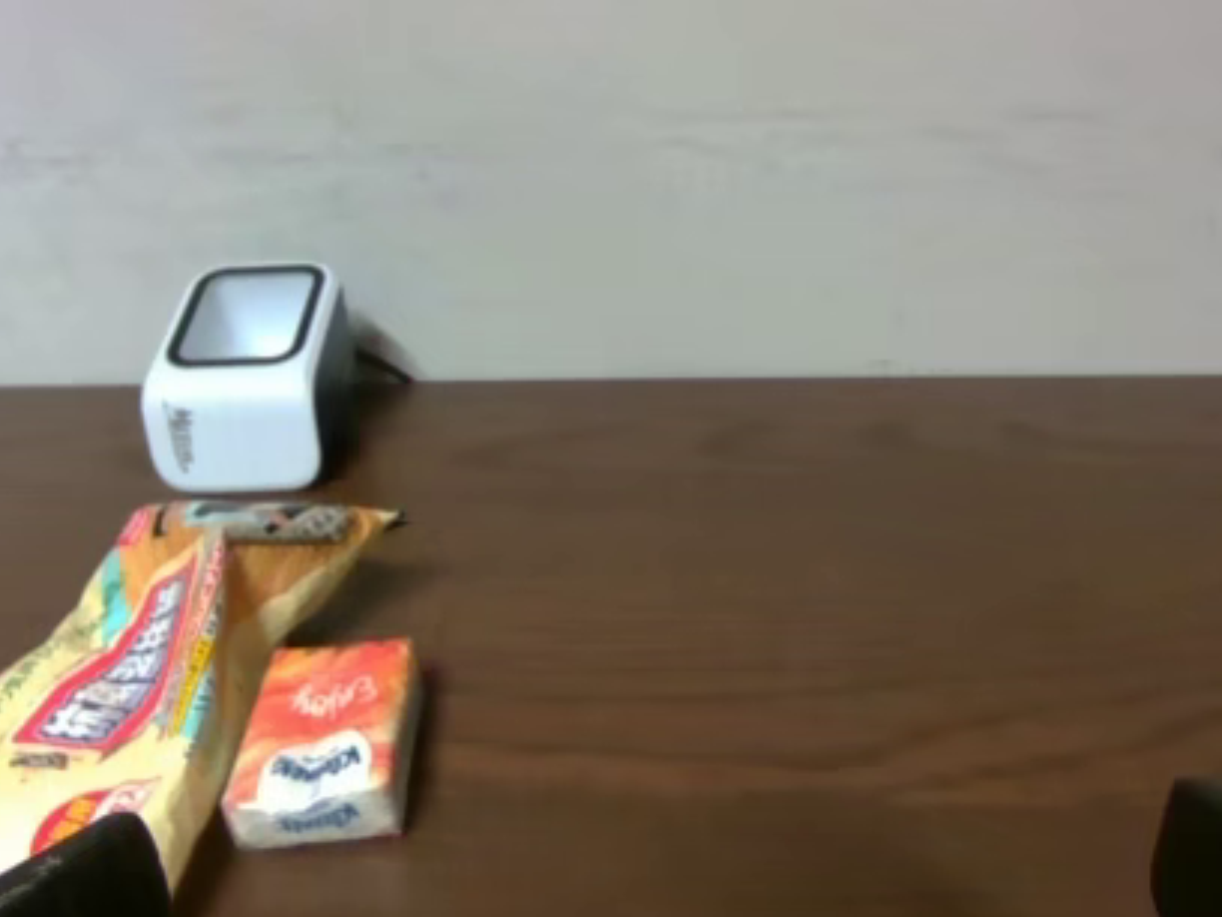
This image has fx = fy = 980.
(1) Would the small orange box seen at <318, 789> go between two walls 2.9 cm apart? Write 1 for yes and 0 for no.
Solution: 0
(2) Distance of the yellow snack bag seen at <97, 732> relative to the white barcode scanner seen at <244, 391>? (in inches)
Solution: ~8.6 in
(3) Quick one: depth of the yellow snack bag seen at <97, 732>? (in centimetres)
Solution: Roughly 30.1 cm from the viewpoint.
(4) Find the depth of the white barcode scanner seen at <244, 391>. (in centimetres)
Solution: I'd estimate 47.4 cm.
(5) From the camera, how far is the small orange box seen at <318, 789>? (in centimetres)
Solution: That's 28.8 cm.
